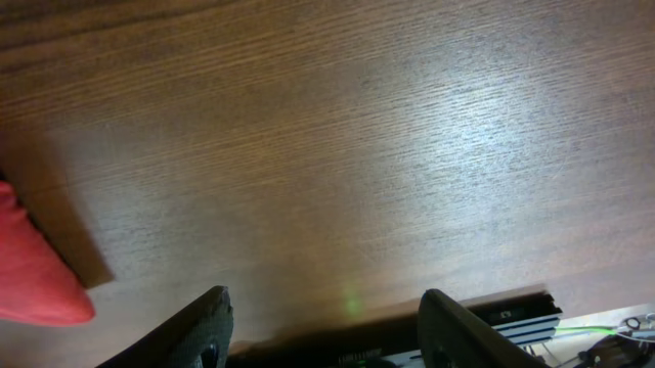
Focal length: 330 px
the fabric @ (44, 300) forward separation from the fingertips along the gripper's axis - 10.0 cm
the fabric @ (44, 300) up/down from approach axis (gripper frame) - 9.7 cm down
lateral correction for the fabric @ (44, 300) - 19.4 cm to the left
